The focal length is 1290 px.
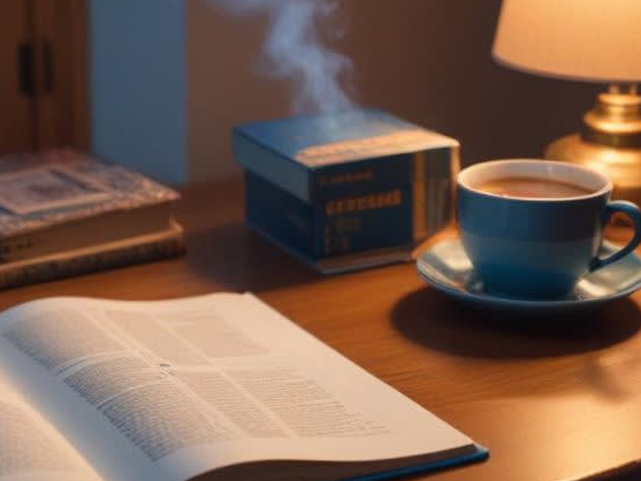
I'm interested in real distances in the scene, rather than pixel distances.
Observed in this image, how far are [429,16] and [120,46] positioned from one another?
39 cm

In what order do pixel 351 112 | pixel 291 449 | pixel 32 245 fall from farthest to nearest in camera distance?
1. pixel 351 112
2. pixel 32 245
3. pixel 291 449

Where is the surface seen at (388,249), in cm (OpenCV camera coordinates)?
(6, 1, 123)

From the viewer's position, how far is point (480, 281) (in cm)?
112

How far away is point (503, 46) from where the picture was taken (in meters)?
1.34

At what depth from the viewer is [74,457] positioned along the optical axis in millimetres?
751

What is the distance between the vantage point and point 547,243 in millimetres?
1036

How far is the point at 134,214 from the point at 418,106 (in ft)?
1.97

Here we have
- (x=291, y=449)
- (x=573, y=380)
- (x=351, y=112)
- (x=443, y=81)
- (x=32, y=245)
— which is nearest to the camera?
(x=291, y=449)

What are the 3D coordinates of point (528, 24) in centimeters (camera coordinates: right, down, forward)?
(20, -21, 130)

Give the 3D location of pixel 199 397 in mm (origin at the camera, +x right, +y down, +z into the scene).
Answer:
(-79, 103, 847)

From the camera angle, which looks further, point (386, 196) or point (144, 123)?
point (144, 123)

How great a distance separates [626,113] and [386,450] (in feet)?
2.07

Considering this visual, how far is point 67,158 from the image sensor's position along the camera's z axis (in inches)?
53.5

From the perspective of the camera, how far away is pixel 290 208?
122cm

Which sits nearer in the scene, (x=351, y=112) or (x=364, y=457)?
(x=364, y=457)

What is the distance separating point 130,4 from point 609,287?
28.0 inches

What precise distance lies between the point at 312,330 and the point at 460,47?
756 millimetres

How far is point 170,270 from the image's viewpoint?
1.19 meters

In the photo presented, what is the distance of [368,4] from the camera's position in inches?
62.0

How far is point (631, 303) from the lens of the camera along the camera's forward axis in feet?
3.69

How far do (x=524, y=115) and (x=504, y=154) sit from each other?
6 cm
